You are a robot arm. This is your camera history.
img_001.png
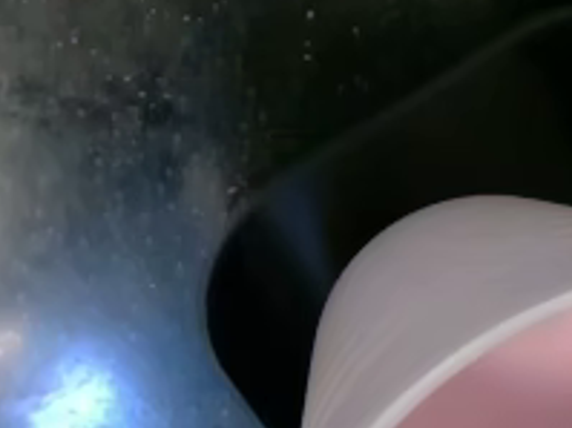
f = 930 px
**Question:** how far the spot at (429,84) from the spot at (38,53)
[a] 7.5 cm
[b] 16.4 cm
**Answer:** a

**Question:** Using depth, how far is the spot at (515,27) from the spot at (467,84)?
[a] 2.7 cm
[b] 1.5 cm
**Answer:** b

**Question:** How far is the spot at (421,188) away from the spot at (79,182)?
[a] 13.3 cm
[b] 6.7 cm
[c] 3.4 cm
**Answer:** b

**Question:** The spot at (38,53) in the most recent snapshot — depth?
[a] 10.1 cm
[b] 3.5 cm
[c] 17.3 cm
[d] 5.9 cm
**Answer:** c

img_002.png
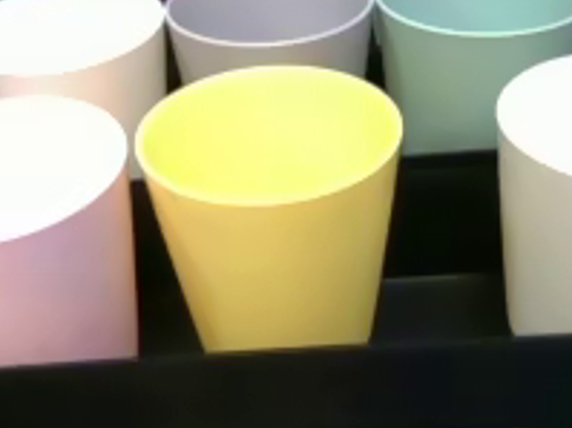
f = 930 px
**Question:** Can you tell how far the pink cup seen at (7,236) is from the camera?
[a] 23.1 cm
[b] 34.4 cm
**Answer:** a

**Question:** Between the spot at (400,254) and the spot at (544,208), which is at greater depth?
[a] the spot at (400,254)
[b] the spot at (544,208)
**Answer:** a

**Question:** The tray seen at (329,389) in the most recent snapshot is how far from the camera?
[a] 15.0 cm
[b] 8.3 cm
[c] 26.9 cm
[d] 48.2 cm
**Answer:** c

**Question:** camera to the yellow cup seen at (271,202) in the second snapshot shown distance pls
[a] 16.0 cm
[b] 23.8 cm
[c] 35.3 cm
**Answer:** b

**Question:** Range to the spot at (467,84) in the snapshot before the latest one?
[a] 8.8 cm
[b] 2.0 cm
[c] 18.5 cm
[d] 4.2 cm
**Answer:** c

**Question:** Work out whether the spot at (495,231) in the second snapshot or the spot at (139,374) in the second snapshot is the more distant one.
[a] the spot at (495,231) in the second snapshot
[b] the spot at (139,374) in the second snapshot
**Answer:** a

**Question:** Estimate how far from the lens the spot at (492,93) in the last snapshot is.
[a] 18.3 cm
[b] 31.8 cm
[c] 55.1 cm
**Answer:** b

